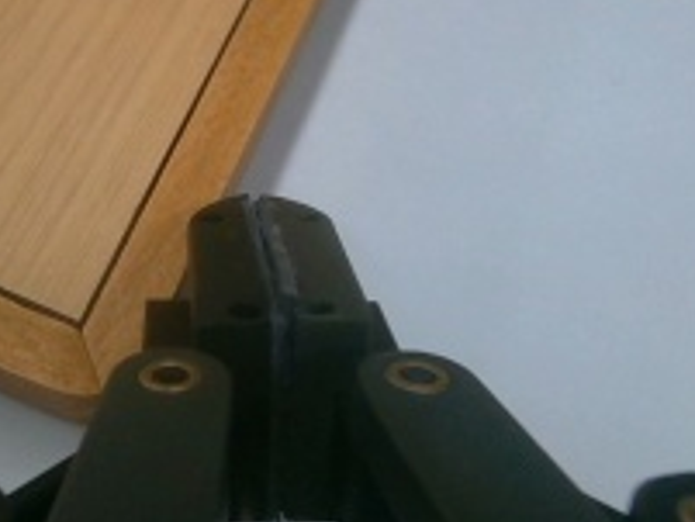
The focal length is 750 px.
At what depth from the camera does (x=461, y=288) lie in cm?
14.9

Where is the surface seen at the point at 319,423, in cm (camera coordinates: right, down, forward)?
(-0.3, 1.8, 8.5)

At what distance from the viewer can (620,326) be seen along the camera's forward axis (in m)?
0.154

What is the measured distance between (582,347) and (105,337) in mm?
89

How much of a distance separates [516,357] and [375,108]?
0.058 meters

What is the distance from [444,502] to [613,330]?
3.93 inches

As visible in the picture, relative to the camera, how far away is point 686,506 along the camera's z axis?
68 millimetres

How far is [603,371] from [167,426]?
10.3cm

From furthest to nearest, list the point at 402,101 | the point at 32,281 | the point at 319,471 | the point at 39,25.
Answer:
the point at 402,101 → the point at 39,25 → the point at 32,281 → the point at 319,471

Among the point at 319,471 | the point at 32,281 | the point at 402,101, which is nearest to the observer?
the point at 319,471

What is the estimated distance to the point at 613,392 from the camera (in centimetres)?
14.8

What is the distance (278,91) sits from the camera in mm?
156

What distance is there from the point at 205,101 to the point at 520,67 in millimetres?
73

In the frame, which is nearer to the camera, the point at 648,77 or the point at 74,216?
the point at 74,216

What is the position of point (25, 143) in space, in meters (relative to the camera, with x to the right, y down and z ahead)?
(-0.057, -0.021, 0.127)

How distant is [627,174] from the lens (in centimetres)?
17.0

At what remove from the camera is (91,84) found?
0.138 metres

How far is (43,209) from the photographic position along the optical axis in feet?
0.394

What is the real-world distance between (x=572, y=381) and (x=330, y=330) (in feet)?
0.255

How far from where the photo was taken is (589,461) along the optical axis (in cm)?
14.1

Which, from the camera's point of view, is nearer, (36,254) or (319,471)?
(319,471)

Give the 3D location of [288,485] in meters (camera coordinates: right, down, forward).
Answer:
(-0.007, 0.026, 0.086)

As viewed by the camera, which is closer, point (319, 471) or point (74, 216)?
point (319, 471)
